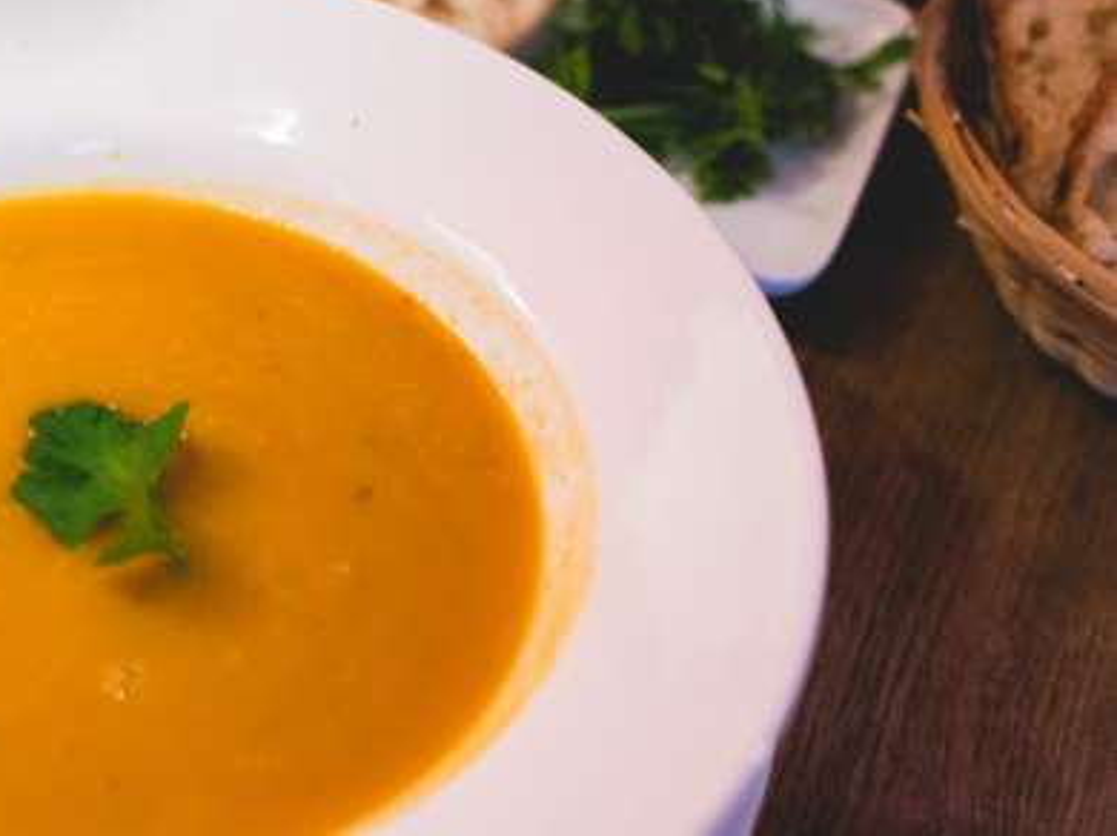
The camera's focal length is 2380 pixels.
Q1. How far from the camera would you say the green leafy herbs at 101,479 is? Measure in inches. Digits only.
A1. 16.1

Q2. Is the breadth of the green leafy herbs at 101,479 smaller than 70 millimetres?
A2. yes

